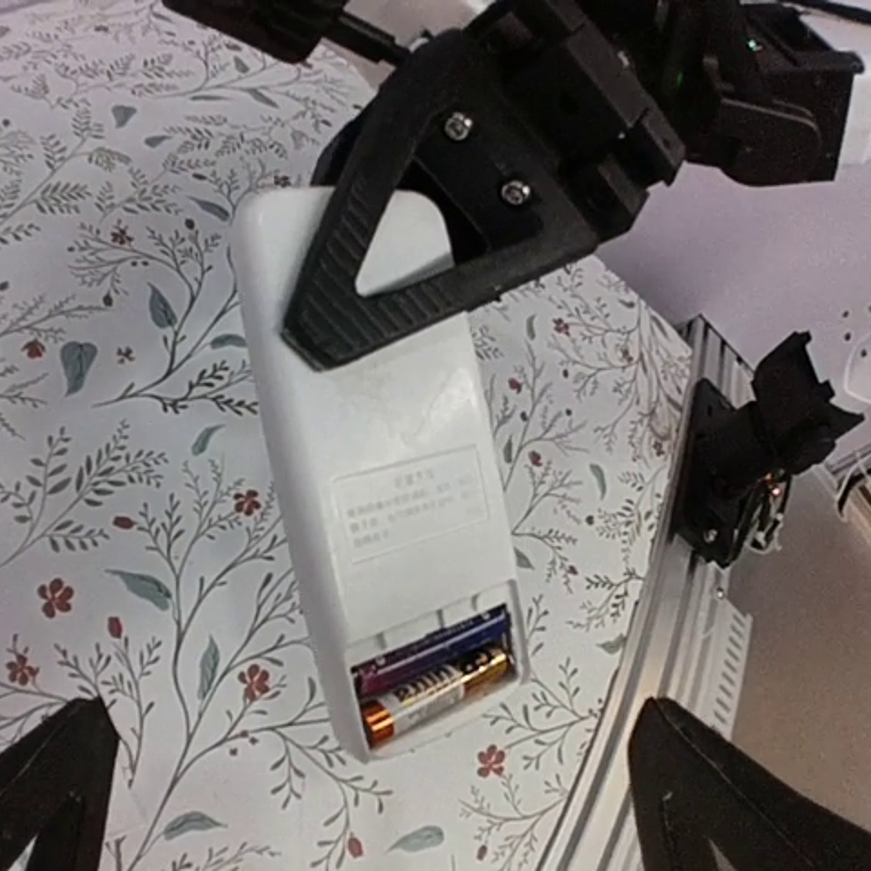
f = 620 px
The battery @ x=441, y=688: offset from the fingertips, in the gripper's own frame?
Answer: The gripper should go 1.6 cm right, 2.5 cm down and 3.4 cm forward.
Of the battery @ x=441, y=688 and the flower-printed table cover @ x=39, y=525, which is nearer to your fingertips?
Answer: Looks like the battery.
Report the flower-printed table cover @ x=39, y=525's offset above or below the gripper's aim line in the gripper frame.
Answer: The gripper should go 5.9 cm down.
